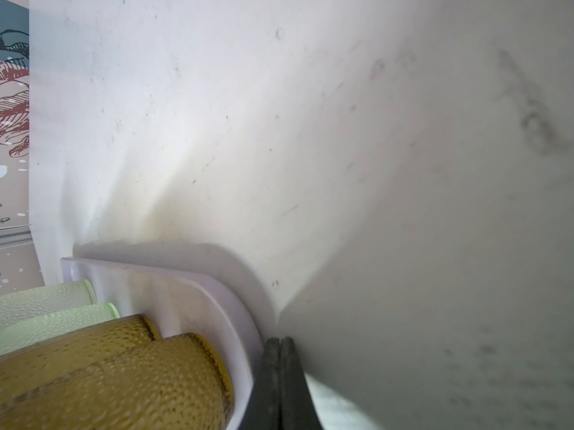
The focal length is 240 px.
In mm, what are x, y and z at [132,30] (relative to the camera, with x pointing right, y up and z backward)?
(-87, 97, -132)

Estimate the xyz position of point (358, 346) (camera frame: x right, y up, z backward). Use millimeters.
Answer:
(22, -39, -78)

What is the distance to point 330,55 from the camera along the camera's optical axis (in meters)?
0.07

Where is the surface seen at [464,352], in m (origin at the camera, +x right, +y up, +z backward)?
(0.043, -0.031, -0.061)

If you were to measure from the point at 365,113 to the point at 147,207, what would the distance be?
142mm

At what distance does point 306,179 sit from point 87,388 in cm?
10.0

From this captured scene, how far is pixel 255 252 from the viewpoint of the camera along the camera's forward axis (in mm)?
99

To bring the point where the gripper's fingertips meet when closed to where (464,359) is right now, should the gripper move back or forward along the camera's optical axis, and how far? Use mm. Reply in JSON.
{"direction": "back", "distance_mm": 34}

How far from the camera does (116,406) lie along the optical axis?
81 mm

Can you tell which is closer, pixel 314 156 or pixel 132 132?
pixel 314 156

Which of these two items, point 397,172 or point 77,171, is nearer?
point 397,172

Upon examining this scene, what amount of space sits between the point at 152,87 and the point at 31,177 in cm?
56.6

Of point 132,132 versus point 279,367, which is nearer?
point 279,367

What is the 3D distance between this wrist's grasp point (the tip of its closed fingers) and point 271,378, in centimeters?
2.3

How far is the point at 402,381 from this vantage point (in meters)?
0.07

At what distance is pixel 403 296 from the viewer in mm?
67

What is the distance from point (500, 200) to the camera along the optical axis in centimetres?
5.2

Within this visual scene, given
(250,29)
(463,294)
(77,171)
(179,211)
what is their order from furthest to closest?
1. (77,171)
2. (179,211)
3. (250,29)
4. (463,294)

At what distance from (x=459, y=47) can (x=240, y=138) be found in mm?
68

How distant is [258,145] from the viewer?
0.09 meters

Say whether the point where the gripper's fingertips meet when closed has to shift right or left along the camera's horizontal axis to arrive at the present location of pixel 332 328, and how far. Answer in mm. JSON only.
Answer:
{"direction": "right", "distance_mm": 19}

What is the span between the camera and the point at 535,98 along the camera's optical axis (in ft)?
0.15

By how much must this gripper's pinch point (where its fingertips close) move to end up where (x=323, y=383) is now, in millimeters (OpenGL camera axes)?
(17, -8, 7)

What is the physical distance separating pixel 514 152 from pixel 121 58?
19.3 cm

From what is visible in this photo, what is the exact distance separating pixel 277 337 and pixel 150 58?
0.469ft

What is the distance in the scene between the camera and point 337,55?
0.07m

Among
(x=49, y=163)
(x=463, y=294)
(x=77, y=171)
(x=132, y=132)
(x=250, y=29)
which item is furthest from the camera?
(x=49, y=163)
